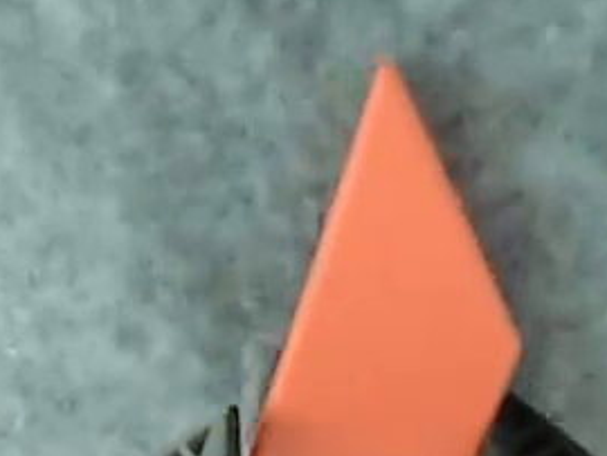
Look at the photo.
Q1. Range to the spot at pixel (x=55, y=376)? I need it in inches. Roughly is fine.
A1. About 5 inches.

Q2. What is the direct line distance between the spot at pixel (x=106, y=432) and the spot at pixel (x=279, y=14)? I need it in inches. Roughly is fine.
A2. Straight line: 2 inches.

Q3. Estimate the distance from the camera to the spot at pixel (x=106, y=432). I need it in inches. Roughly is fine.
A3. 5 inches.

